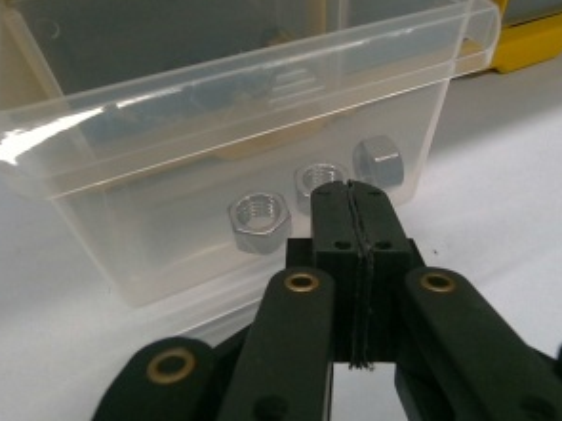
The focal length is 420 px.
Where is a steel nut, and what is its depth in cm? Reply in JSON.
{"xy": [260, 212], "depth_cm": 14.6}
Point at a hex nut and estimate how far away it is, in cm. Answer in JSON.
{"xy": [315, 174], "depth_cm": 14.2}
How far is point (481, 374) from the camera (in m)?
0.05
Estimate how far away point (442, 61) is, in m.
0.11
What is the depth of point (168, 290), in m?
0.16
